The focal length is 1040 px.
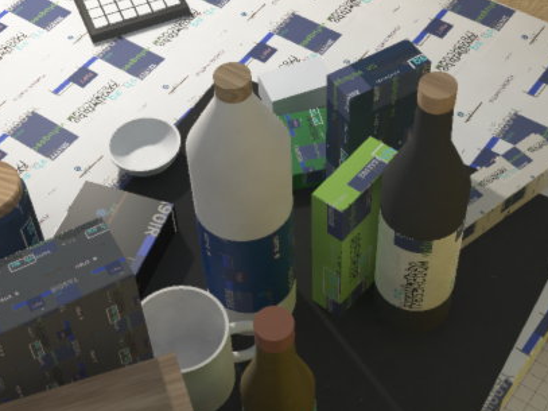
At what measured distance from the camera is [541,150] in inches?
43.87

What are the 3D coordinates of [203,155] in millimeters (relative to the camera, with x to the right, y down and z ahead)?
(-57, -40, 845)

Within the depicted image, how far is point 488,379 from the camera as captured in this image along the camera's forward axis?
98.6 centimetres

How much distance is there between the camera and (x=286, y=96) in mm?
1182

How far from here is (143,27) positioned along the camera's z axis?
1309 millimetres

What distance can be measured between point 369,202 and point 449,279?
10.8 cm

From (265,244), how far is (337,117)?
0.171 meters

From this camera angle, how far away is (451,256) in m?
0.938

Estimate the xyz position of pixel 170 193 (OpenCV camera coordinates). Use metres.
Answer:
(-0.114, -0.013, 1.142)

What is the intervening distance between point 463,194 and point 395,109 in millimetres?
170

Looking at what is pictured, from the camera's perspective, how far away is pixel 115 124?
1211mm

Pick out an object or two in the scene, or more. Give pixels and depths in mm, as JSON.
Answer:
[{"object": "bottle", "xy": [278, 395], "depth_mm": 802}, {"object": "bowl", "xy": [143, 146], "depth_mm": 1181}]

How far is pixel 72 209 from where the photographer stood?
108.0cm

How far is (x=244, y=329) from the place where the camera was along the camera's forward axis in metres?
0.943
